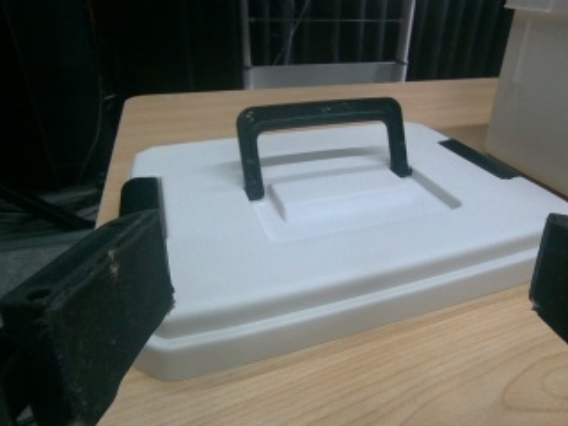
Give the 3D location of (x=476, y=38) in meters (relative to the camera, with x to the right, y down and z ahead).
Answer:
(1.077, -0.978, 2.064)

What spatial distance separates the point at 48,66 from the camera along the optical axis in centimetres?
151.1

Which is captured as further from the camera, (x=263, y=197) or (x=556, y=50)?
(x=556, y=50)

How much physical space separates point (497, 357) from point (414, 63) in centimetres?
218.1

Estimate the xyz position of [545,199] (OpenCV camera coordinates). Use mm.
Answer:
(152, -8, 211)

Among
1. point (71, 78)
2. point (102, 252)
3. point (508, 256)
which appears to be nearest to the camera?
point (102, 252)

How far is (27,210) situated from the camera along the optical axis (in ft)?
4.593

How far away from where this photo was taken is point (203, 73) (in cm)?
182.6

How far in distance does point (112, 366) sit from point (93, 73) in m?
1.752

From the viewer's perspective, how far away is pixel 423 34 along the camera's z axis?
1.982m

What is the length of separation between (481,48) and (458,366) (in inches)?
95.97

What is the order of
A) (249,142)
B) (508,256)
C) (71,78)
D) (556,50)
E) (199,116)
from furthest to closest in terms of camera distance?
(71,78) > (199,116) > (556,50) > (249,142) > (508,256)

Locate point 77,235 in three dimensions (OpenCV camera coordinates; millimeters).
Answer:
(-748, 81, 1459)

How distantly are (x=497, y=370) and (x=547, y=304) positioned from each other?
8.4 centimetres

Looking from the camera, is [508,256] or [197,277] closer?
[197,277]

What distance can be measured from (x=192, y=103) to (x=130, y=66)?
1448mm

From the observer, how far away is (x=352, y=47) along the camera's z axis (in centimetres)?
196.4

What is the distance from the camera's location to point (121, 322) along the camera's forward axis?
7.5 centimetres

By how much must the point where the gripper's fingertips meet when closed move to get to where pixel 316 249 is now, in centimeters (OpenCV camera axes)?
(-0.3, 0.9, 6.4)

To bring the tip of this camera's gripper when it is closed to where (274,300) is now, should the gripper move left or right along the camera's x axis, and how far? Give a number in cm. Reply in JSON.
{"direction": "left", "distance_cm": 2.2}

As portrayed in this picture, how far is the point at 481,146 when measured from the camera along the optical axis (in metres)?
0.364

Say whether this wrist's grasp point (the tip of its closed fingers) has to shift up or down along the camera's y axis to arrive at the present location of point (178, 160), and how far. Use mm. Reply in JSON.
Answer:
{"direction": "up", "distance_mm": 43}

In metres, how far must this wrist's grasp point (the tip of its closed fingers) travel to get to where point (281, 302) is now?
0.053

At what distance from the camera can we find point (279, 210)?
0.213m

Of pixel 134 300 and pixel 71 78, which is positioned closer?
pixel 134 300

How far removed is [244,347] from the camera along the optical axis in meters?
0.153

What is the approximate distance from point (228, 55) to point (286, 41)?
29.3 cm
